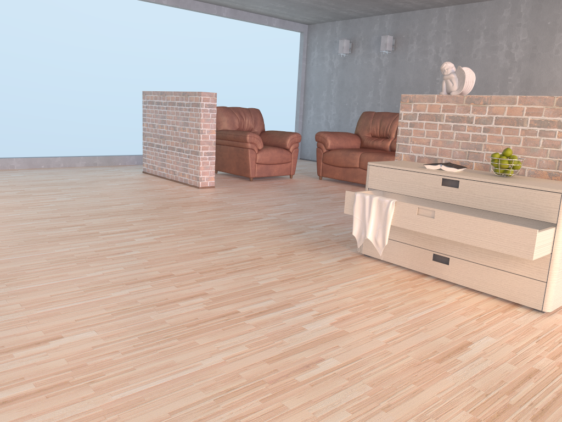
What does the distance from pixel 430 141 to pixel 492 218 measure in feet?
2.58

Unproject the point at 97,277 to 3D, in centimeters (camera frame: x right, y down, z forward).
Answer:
(-96, 35, 255)

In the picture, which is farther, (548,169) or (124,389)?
(548,169)

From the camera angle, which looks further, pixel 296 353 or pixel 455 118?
pixel 455 118

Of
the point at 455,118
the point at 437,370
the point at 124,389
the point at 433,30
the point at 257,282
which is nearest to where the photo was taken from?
the point at 124,389

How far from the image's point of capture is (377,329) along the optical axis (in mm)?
2104

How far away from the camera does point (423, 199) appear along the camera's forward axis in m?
2.95

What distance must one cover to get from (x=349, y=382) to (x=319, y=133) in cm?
520

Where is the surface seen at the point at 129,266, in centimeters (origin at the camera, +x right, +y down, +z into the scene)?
(-86, 31, 275)

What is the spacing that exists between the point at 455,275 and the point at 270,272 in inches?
40.3

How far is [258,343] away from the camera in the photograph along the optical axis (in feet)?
6.30

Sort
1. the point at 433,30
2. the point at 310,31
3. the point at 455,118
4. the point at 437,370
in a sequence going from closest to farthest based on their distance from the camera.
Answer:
1. the point at 437,370
2. the point at 455,118
3. the point at 433,30
4. the point at 310,31

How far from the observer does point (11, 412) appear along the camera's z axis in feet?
4.65

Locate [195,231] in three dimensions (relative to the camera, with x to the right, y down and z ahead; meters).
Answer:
(-0.63, 0.15, 3.58)

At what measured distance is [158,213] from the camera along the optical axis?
4109mm

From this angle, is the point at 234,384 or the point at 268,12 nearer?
the point at 234,384

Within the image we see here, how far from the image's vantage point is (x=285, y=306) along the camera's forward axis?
2292mm

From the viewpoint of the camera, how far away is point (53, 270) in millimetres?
2619

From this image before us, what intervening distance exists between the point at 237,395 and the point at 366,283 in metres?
1.27

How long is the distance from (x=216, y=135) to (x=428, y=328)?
4855 mm

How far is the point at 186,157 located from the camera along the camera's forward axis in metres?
5.60

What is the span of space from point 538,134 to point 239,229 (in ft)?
6.88

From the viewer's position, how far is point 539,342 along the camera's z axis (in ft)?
6.75
